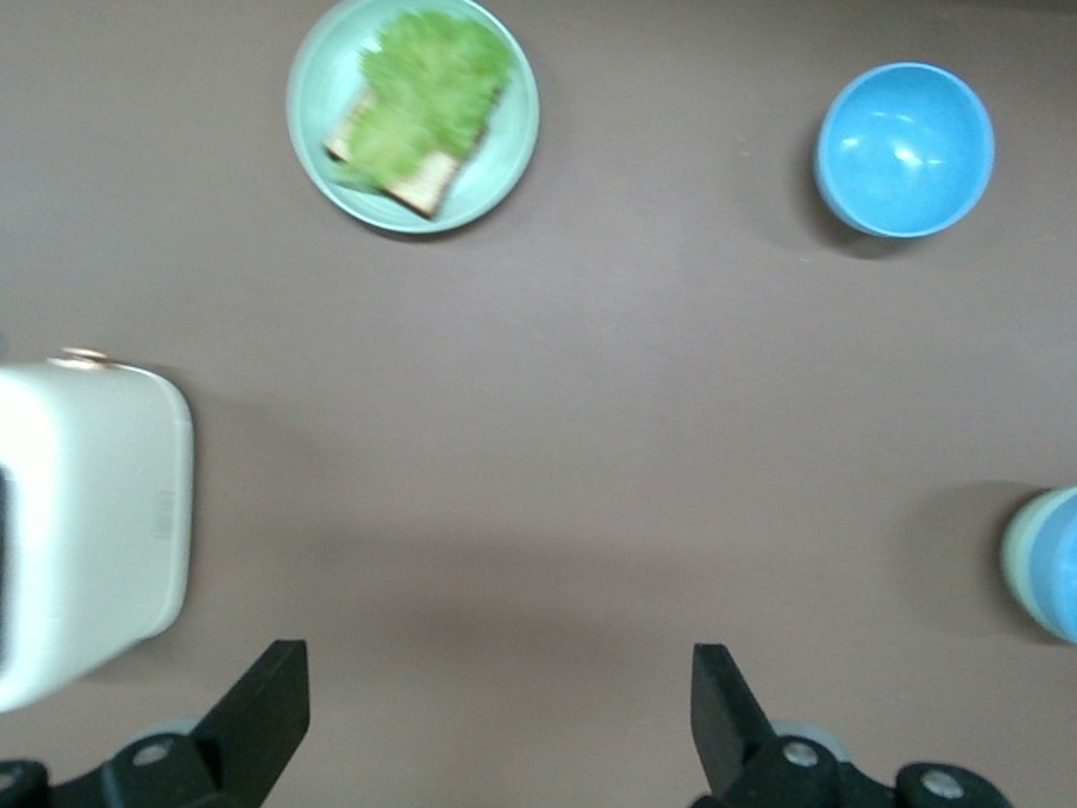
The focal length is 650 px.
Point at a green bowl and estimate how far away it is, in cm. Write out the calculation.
Position in the image: (1015, 556)
Edges: (1038, 497), (1038, 623)
Size in pixels = 623 - 497 = 126 px
True size ~ 10.2 cm
Depth = focal length * true size / size in pixels = 650 * 10.2 / 126 = 52.6 cm
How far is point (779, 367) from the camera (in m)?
0.560
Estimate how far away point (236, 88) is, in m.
0.550
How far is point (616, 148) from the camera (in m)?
0.550
